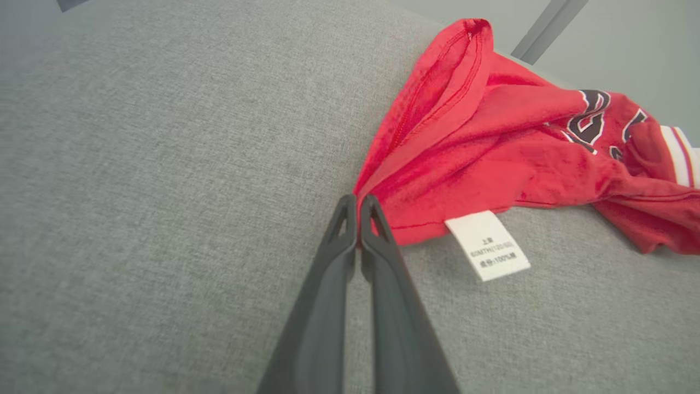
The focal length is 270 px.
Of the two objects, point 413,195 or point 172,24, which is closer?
point 413,195

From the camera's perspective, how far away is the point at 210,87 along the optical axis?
15.6cm

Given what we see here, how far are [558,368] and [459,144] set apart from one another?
12.9 cm

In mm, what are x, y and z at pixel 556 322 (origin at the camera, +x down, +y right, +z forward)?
(71, 110, 137)

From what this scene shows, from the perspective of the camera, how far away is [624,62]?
1.982 feet

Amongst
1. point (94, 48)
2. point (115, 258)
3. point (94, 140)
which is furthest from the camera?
point (94, 48)

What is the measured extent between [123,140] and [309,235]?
0.100 meters

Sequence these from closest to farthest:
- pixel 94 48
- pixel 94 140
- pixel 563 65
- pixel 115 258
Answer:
1. pixel 115 258
2. pixel 94 140
3. pixel 94 48
4. pixel 563 65

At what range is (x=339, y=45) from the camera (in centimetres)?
21.9

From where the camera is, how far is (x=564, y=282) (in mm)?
149

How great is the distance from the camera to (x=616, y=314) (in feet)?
0.487

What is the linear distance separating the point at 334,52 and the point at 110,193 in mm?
173

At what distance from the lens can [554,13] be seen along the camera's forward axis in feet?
1.827

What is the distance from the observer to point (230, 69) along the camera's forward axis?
0.555 ft

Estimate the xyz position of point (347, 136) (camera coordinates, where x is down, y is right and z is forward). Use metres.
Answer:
(-0.031, -0.001, 0.162)

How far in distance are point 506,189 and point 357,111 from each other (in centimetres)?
10.6

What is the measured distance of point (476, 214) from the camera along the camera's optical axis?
14.6 cm

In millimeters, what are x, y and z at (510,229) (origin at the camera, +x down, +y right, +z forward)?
(25, 97, 159)

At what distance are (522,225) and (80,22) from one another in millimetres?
321

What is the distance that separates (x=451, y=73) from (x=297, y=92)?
123mm

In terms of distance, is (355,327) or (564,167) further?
(564,167)

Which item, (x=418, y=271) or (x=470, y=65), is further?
(x=470, y=65)

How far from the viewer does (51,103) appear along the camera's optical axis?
12.6 centimetres
